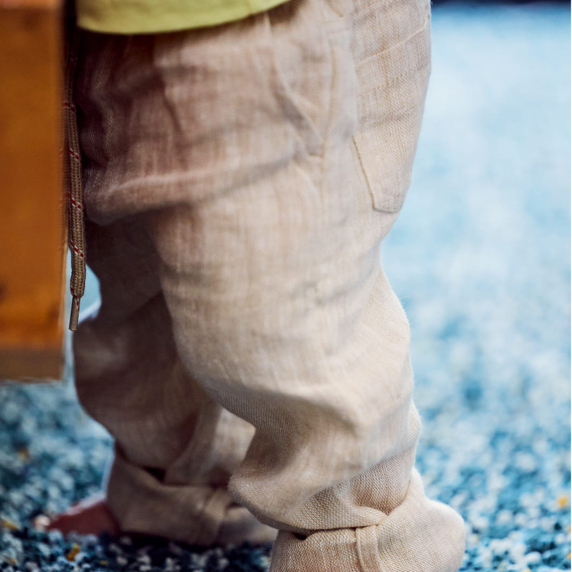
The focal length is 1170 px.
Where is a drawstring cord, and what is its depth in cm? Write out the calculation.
Position in the image: (73, 178)
Opposite edges: (71, 18), (76, 327)
Span in the image = √((76 - 71)² + (327 - 18)²) = 309 px
Actual span ≈ 15.0 cm
Distance from the camera = focal length × actual span / span in the image = 1170 × 15.0 / 309 = 56.8 cm
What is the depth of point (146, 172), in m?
0.536
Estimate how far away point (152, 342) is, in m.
0.708
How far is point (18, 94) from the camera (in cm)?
45.3
